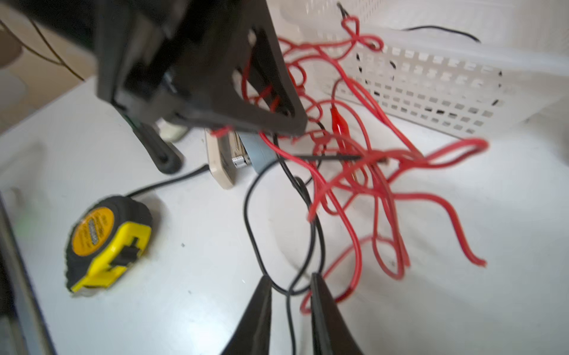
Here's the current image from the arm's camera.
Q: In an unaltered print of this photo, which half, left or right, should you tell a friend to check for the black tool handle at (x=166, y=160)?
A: Left.
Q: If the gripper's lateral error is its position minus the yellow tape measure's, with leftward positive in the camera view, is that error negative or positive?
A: Negative.
